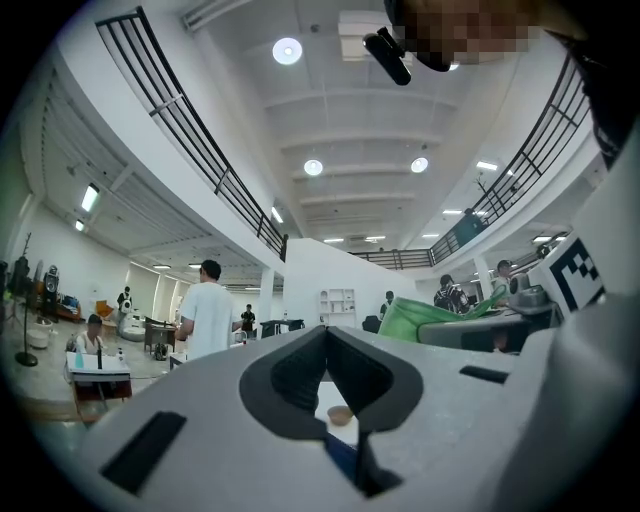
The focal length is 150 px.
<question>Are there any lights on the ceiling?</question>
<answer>Yes, there are several lights on the ceiling.</answer>
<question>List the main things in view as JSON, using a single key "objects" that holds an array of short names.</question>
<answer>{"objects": ["gripper jaws", "people", "railings", "ceiling lights", "tables", "green sheet of material", "white shelf unit", "black-and-white square marker"]}</answer>
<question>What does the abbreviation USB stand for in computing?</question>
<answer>Universal Serial Bus</answer>
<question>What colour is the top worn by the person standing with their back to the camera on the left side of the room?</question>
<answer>The person's top is white.</answer>
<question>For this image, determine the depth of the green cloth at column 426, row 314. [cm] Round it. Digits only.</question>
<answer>14</answer>
